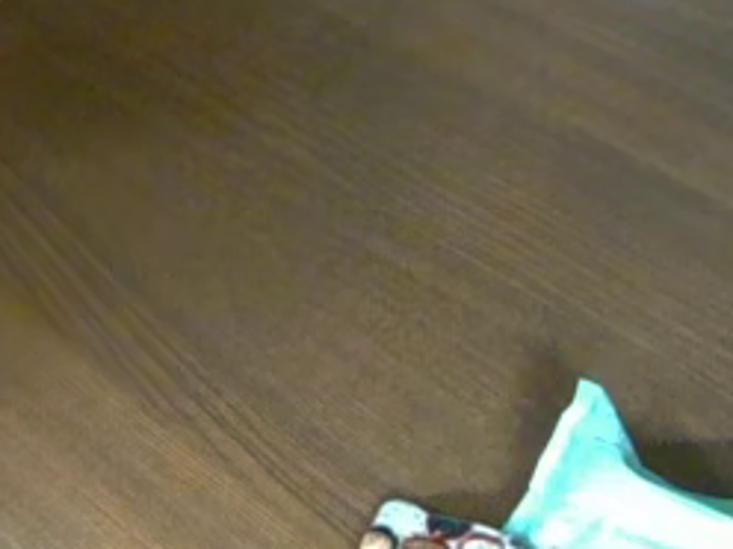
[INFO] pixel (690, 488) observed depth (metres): 0.470
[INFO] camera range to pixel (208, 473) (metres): 0.471
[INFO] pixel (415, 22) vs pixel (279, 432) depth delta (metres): 0.146
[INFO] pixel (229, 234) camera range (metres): 0.548
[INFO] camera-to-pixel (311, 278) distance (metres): 0.532
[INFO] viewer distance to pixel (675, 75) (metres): 0.602
